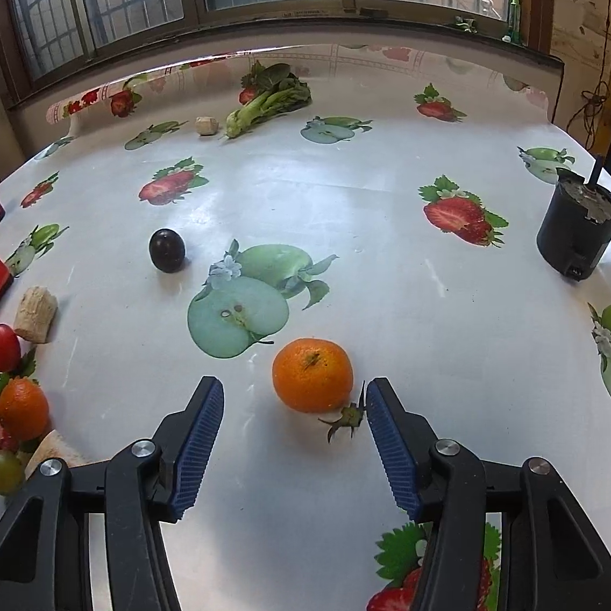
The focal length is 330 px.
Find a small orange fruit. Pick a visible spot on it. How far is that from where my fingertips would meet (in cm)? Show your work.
Where the fingertips would meet: pixel (295, 390), depth ≈ 12.9 cm
Small orange fruit: pixel (312, 374), depth ≈ 13.2 cm
Forward = object depth - fingertip depth = 13.2 - 12.9 = 0.3 cm
Right of the fingertips ≈ 0.7 cm
Down from the fingertips ≈ -0.6 cm
Total distance = √(forward² + right² + down²) = √(0.3² + 0.7² + (-0.6)²) = 1.0 cm
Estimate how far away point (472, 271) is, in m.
0.195
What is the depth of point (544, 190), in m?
0.253
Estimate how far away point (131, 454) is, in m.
0.072
